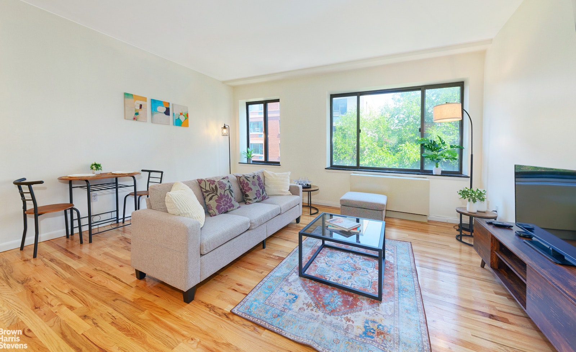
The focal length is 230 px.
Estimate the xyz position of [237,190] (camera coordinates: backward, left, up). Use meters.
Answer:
(-3.13, 0.67, -0.20)

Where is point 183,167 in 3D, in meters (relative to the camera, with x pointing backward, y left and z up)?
(-4.66, 2.08, 0.16)

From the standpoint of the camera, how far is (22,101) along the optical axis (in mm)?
2680

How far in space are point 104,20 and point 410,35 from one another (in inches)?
156

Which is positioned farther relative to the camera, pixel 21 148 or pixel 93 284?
pixel 21 148

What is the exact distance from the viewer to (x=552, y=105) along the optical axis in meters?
1.87

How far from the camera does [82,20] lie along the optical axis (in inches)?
117

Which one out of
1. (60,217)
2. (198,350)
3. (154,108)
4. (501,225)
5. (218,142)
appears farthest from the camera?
(218,142)

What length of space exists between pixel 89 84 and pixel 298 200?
10.9 ft

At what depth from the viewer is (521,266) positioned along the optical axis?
1.75 metres

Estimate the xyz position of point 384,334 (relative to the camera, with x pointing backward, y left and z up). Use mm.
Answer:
(-1501, -617, -1017)

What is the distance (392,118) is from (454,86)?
1010 millimetres

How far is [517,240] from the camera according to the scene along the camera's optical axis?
5.94 ft

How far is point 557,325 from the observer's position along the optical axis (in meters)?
1.23

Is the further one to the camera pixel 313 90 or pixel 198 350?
pixel 313 90

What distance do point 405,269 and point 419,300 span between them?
1.61 ft

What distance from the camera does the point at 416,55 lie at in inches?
145

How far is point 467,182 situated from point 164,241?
4.19 metres

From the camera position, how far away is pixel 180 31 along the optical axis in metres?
3.15

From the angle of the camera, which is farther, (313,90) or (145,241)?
(313,90)

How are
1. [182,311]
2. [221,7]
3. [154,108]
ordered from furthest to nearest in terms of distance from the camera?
[154,108], [221,7], [182,311]

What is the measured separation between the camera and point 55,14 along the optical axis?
2.85 m

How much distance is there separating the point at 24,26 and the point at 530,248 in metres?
5.30
